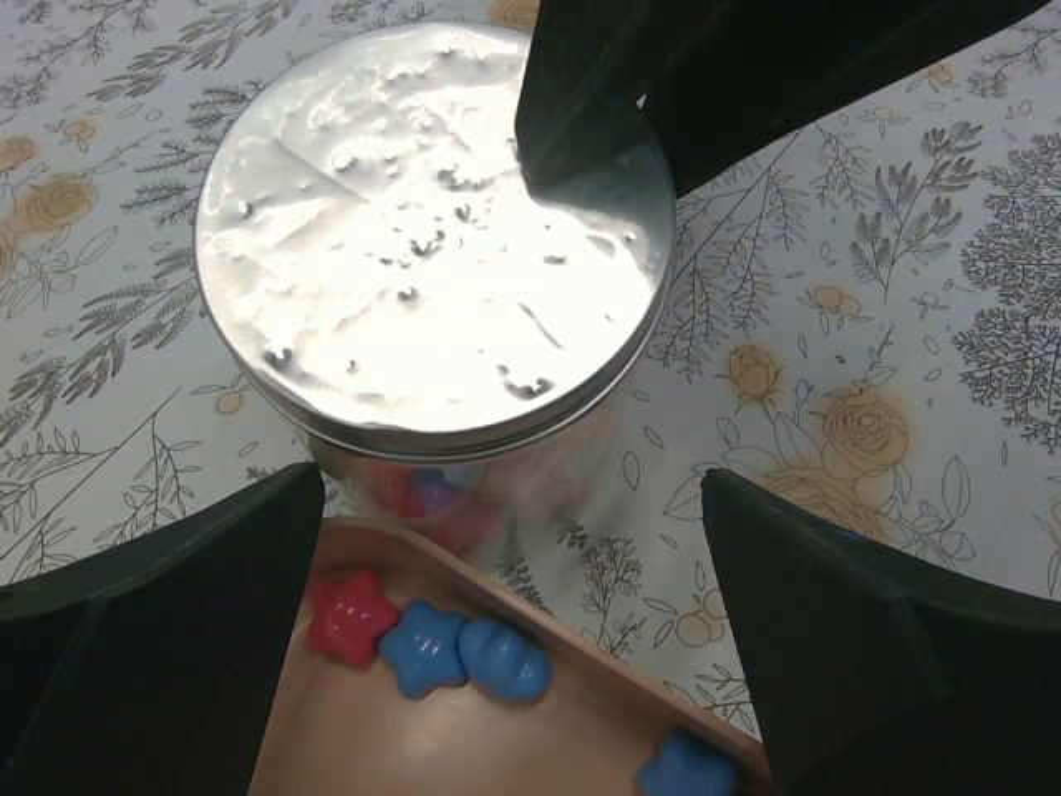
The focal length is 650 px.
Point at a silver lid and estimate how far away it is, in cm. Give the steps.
Location: (421, 307)
Opposite edges: (294, 418), (514, 140)
Size in pixels = √((514 − 294)² + (418 − 140)²) = 355 px
Real size ≈ 6.1 cm
Distance = focal length × real size / size in pixels = 650 × 6.1 / 355 = 11.2 cm
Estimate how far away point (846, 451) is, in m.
0.20
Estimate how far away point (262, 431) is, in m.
0.21
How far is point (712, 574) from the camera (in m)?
0.19
